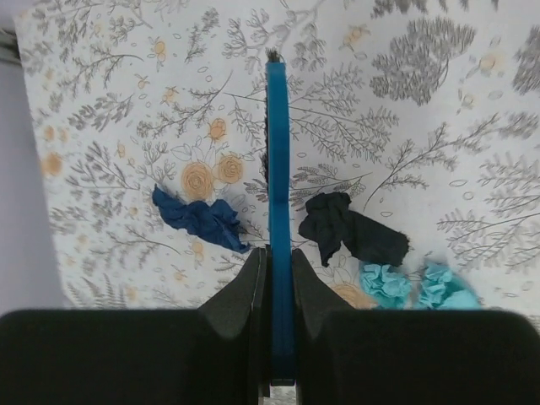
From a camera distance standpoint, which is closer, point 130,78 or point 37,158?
point 130,78

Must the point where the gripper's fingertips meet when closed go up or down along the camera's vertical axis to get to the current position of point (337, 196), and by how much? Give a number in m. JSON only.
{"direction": "up", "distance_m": 0.025}

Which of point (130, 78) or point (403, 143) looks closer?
point (403, 143)

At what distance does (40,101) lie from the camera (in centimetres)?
46.0

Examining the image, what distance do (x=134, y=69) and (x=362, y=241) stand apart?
29.1cm

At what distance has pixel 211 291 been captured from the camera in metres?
0.367

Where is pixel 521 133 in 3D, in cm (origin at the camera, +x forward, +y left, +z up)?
(23.3, -16.8, 4.6)

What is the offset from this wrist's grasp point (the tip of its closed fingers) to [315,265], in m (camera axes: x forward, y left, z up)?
(0.163, -0.034, -0.034)

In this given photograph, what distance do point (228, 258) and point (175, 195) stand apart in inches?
3.37

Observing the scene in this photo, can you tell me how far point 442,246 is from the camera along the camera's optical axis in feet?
0.861

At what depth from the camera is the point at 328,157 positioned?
0.296m

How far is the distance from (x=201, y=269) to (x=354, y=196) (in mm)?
175

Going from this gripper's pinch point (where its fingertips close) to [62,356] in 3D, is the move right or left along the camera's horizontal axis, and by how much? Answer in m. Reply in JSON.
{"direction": "left", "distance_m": 0.023}

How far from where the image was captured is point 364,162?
28.3 centimetres

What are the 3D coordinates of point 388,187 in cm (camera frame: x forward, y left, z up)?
(27.7, -9.2, 1.1)

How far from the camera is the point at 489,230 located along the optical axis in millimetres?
247

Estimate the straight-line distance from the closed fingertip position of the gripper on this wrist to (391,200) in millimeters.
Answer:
158

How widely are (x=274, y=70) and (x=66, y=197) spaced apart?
389mm

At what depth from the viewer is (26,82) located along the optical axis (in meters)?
0.470

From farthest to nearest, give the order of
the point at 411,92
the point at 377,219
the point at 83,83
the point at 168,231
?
the point at 83,83 > the point at 168,231 > the point at 377,219 > the point at 411,92

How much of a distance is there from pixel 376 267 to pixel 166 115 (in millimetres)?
251

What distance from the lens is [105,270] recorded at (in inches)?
17.23

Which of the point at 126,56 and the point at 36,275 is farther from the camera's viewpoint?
the point at 36,275

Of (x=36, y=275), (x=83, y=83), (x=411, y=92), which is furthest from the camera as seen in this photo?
(x=36, y=275)

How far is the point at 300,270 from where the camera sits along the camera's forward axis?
112 millimetres

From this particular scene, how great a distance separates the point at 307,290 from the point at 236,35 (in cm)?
29.0

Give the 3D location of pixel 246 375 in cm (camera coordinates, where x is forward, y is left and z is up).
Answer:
(5.7, 0.4, -2.7)
